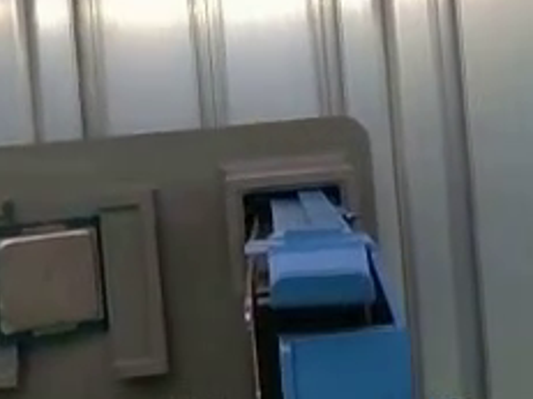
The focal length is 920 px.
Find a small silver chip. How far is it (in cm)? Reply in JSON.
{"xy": [47, 273], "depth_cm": 28.6}
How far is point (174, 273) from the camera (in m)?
0.294
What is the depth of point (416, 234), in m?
0.308
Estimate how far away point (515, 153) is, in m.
0.309
